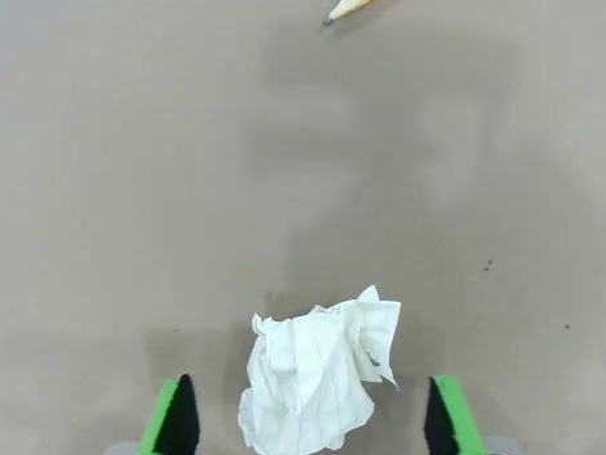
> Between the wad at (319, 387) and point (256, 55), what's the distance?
about 10 centimeters
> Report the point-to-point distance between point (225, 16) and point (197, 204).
about 6 centimeters
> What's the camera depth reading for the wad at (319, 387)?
about 13 centimeters
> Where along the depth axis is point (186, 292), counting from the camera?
about 16 centimeters
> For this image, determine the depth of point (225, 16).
about 14 centimeters
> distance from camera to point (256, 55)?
about 14 centimeters
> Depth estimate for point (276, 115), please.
about 15 centimeters
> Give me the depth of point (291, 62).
about 14 centimeters
